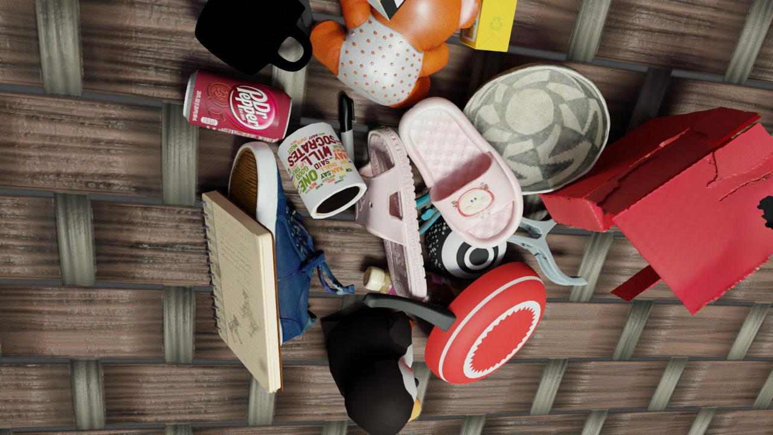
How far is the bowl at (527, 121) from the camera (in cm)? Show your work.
Edges: (504, 71), (581, 176)
Physical span parallel to the image plane: about 16.5 cm
Span in pixels = sqrt((581 - 504)^2 + (176 - 71)^2) = 130 px
Focal length: about 550 px
Depth = focal length * physical span / span in pixels = 550 * 16.5 / 130 = 69.8 cm
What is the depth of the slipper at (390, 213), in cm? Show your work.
Edges: (377, 128), (397, 295)
Physical span parallel to the image plane: about 21.5 cm
Span in pixels = sqrt((397 - 377)^2 + (295 - 128)^2) = 168 px
Depth = focal length * physical span / span in pixels = 550 * 21.5 / 168 = 70.4 cm
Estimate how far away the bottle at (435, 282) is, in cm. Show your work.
Edges: (364, 274), (459, 293)
Physical span parallel to the image plane: about 14.1 cm
Span in pixels = sqrt((459 - 364)^2 + (293 - 274)^2) = 97 px
Depth = focal length * physical span / span in pixels = 550 * 14.1 / 97 = 79.9 cm
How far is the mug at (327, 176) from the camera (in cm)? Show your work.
Edges: (296, 130), (344, 210)
Physical span parallel to the image plane: about 11.5 cm
Span in pixels = sqrt((344 - 296)^2 + (210 - 130)^2) = 93 px
Depth = focal length * physical span / span in pixels = 550 * 11.5 / 93 = 68.0 cm
